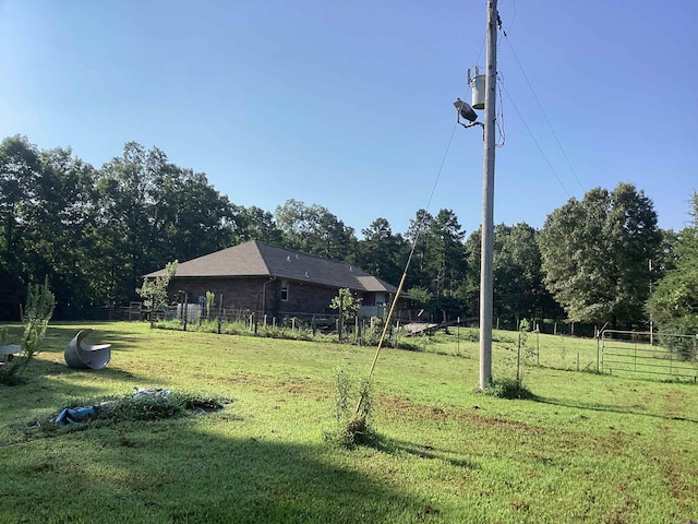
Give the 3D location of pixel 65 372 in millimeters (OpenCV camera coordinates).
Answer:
(-5757, 2252, 9734)

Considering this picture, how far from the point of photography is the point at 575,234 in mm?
47531

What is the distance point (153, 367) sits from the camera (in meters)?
11.0

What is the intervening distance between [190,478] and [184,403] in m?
2.73

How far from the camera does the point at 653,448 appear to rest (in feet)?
20.4

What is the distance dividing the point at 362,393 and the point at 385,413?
188 cm

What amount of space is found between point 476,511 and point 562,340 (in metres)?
33.8

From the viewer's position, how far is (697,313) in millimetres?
23984

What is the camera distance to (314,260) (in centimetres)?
3912

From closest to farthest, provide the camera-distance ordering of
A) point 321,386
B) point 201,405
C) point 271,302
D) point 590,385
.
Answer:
point 201,405, point 321,386, point 590,385, point 271,302

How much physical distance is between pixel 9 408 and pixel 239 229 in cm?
5153

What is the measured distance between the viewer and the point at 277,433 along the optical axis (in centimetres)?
567

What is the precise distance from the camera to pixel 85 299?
130 ft

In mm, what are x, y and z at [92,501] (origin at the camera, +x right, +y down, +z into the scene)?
(-1932, 1801, 3600)

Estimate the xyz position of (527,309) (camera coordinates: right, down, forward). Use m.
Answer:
(21.82, 5.81, 58.56)

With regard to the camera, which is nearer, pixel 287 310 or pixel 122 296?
pixel 287 310

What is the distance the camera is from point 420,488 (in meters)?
4.19

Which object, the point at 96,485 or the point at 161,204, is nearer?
the point at 96,485

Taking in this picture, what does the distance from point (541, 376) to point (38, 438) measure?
1238cm

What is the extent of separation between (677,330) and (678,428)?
19322 millimetres

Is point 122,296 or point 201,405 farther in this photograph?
point 122,296

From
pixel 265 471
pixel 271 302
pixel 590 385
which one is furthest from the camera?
pixel 271 302

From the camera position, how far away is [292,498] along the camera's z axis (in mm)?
3824
